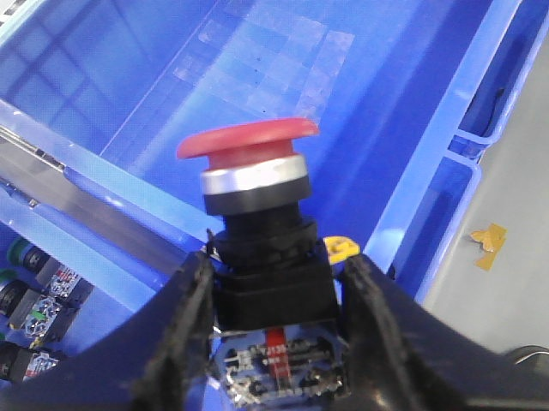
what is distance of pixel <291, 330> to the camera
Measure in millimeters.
105
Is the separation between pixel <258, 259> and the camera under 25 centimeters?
yes
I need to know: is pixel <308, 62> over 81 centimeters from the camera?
no
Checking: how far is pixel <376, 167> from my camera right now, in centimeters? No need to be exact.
41
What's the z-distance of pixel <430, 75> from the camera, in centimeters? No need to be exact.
44
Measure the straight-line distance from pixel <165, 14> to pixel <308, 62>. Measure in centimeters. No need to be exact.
16
